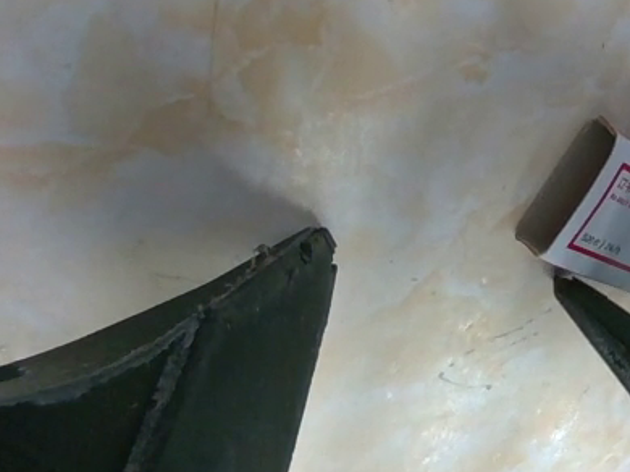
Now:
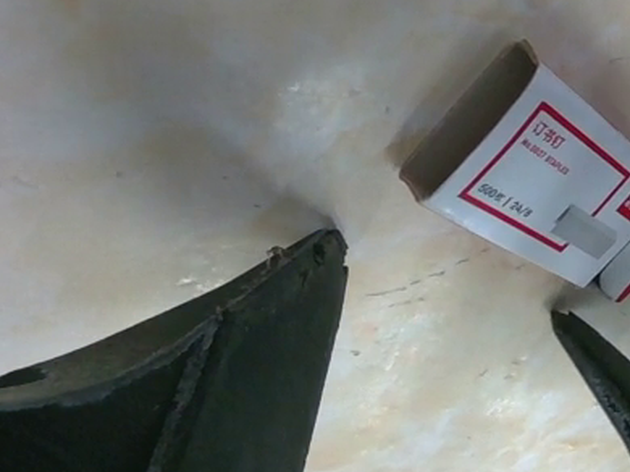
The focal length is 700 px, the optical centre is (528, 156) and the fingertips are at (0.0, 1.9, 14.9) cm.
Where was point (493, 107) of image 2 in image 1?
[585, 173]
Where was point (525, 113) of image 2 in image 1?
[611, 174]
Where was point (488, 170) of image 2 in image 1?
[587, 223]
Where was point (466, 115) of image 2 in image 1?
[561, 181]
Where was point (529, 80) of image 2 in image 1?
[611, 148]
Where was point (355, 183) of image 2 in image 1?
[483, 249]
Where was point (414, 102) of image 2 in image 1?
[521, 178]
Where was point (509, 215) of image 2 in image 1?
[604, 255]
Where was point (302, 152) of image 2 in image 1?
[444, 232]
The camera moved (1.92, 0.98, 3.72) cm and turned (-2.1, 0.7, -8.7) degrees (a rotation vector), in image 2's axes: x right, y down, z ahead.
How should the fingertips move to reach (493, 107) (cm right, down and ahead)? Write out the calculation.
Match in image 1: (585, 173)
Lens distortion: small
Without the rotation = (585, 173) rotated by (2.1, -0.7, 8.7) degrees = (575, 155)
Shift in x = 575 − 493 = 82 px
Pixels from centre = 575 − 528 = 47 px
Depth = (focal length × move right − pixels from centre × move ahead) / shift = (700 × 1.92 − 47 × 3.72) / 82 = (1344 − 174.84) / 82 = 1169.16 / 82 = 14.3 cm
Right of the camera = (x − centre x) × depth / focal length = (493 − 528) × 14.3 / 700 = -0.7 cm
Down from the camera = (y − centre y) × depth / focal length = (107 − 156) × 14.3 / 700 = -1.0 cm
Offset = (right, down, depth) − fingertips = (-0.7, -1.0, 14.3) − (0.0, 1.9, 14.9) = (-0.7, -2.9, -0.6) cm
Would closing now pinch that exact spot? no
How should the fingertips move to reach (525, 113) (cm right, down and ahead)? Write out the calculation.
Match in image 1: (611, 174)
Lens distortion: small
Without the rotation = (611, 174) rotated by (2.1, -0.7, 8.7) degrees = (601, 160)
Shift in x = 601 − 525 = 76 px
Pixels from centre = 601 − 528 = 73 px
Depth = (focal length × move right − pixels from centre × move ahead) / shift = (700 × 1.92 − 73 × 3.72) / 76 = (1344 − 271.56) / 76 = 1072.44 / 76 = 14.1 cm
Right of the camera = (x − centre x) × depth / focal length = (525 − 528) × 14.1 / 700 = -0.1 cm
Down from the camera = (y − centre y) × depth / focal length = (113 − 156) × 14.1 / 700 = -0.9 cm
Offset = (right, down, depth) − fingertips = (-0.1, -0.9, 14.1) − (0.0, 1.9, 14.9) = (-0.1, -2.8, -0.8) cm
Would closing now pinch that exact spot? no
